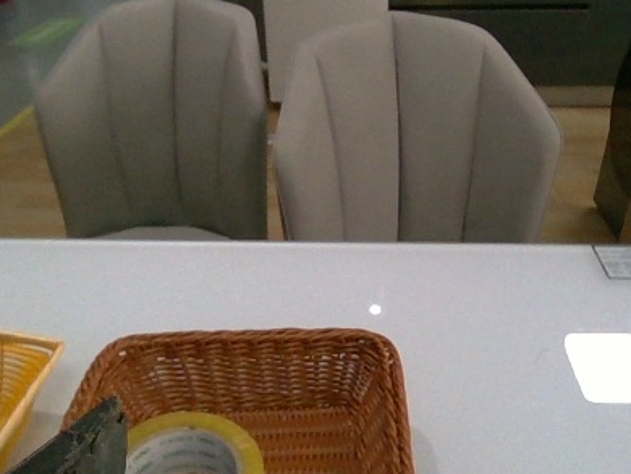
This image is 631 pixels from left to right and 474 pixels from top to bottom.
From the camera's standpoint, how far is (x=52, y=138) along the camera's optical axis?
4.134 feet

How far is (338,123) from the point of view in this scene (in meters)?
1.09

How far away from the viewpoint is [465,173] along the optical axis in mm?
1107

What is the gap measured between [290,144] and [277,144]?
0.02 m

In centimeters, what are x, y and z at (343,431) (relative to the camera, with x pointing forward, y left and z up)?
(52.5, -2.4, -16.1)

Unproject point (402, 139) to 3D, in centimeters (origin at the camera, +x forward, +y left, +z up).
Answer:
(110.2, -14.8, 16.4)

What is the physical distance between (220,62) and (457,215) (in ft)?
1.65

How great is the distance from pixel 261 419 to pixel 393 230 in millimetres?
675

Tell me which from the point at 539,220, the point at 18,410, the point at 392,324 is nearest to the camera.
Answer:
the point at 18,410

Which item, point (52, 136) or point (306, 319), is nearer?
point (306, 319)

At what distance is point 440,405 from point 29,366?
14.22 inches

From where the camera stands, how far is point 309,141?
1037 millimetres

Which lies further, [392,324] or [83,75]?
[83,75]

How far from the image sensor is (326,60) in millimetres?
1064

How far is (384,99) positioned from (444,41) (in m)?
0.13

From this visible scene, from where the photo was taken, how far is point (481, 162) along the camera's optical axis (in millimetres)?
1095

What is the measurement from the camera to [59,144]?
1268mm

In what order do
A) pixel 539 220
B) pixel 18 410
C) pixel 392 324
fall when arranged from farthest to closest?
pixel 539 220
pixel 392 324
pixel 18 410

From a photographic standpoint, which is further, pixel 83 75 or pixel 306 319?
pixel 83 75

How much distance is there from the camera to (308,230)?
107.5cm

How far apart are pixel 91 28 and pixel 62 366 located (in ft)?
2.68

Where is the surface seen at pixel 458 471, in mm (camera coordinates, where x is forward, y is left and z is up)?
(494, -113, -185)

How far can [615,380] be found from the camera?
0.60 metres
